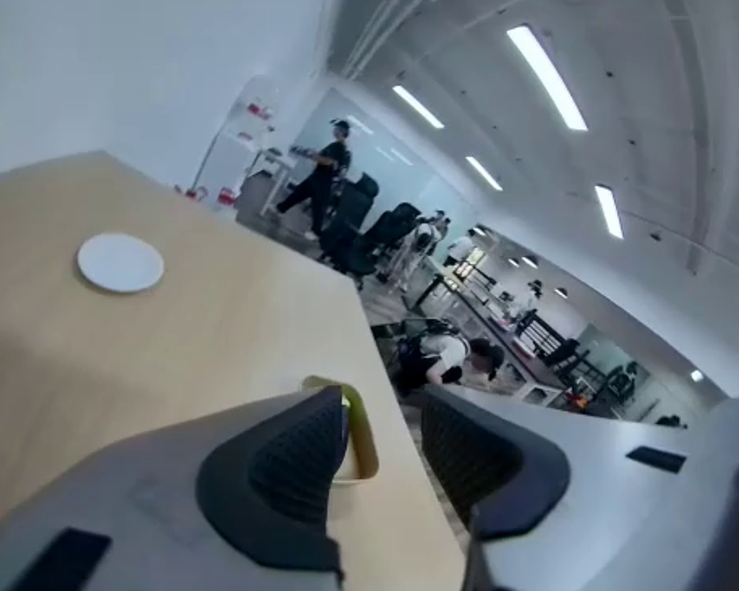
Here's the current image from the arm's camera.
The range from the camera to pixel (358, 253) is 2.42 m.
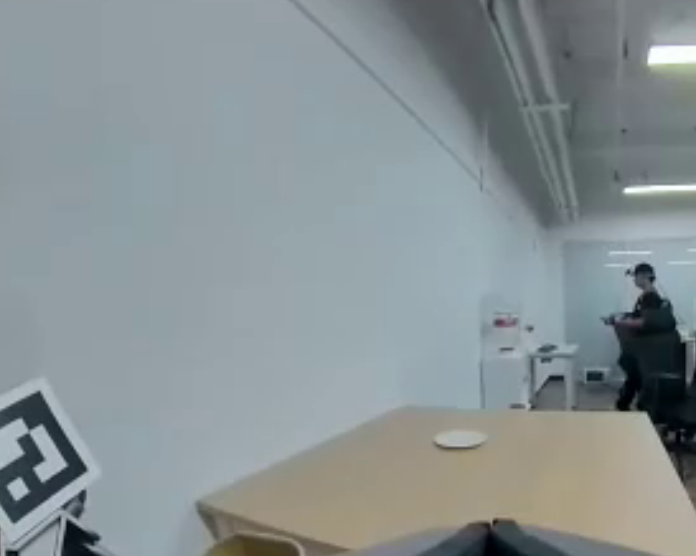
The range from the camera to pixel (676, 77) is 2.66 m.
